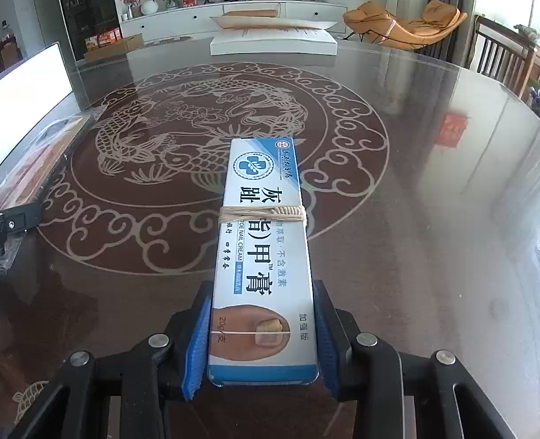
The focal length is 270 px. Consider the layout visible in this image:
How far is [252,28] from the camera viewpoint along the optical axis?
416mm

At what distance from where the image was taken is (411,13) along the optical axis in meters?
1.711

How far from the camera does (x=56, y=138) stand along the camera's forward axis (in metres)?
0.229

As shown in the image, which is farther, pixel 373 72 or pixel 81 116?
pixel 373 72

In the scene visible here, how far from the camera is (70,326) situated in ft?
0.382

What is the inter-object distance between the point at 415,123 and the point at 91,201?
31.5 centimetres

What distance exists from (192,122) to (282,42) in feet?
0.845

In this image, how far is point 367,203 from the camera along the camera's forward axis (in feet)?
0.574

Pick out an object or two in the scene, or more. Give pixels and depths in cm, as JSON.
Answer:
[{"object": "flat white box", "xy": [272, 39], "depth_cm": 37.3}, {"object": "bagged case", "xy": [34, 168], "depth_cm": 20.0}, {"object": "long blue-and-white nail cream box", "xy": [264, 251], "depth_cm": 11.8}]

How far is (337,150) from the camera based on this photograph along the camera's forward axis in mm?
211

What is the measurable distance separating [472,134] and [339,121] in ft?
0.584

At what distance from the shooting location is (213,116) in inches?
9.73

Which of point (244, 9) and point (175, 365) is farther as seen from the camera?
point (244, 9)

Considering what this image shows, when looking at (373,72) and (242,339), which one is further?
(373,72)

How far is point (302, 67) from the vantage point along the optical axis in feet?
1.105

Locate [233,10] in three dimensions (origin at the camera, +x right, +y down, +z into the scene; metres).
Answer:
(-0.332, -2.039, 2.064)

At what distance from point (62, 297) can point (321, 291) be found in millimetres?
152

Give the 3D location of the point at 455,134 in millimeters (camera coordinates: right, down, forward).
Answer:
(209, -94, 242)
